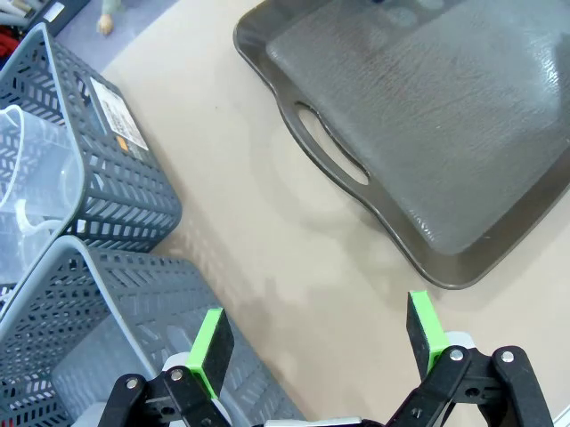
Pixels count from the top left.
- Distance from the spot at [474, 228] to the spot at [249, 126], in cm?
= 20.1
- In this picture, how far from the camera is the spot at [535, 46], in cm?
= 20.7
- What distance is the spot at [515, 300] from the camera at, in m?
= 0.205
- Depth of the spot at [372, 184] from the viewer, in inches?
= 9.0
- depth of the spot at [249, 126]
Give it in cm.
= 27.0
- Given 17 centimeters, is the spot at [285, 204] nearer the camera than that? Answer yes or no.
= No
